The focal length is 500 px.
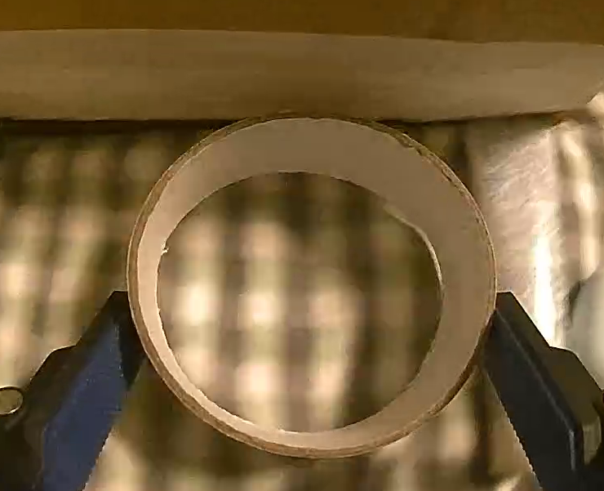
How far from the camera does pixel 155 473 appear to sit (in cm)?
11.5

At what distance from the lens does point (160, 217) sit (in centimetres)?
11.8

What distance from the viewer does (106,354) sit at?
0.296 feet

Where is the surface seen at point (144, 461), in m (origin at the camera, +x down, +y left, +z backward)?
(0.056, 0.039, -0.115)

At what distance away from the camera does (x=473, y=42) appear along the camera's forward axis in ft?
0.355

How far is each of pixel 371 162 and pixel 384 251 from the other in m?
0.026

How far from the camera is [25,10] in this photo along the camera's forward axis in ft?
0.291

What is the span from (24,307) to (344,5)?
0.113 m

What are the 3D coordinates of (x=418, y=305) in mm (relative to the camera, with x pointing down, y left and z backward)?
(17, -32, -138)

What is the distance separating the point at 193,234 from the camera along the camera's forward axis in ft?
0.457

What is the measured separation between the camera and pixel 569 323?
13.6cm

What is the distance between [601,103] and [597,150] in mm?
21

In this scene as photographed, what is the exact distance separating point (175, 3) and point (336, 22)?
3.5 centimetres

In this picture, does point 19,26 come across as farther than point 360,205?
No

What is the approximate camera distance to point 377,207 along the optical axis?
0.481ft

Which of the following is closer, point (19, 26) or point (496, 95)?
point (19, 26)

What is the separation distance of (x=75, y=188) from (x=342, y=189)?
3.16 inches

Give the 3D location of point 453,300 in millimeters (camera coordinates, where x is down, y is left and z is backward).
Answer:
(15, -40, -128)

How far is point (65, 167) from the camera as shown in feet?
0.464

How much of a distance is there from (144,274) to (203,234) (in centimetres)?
3.5
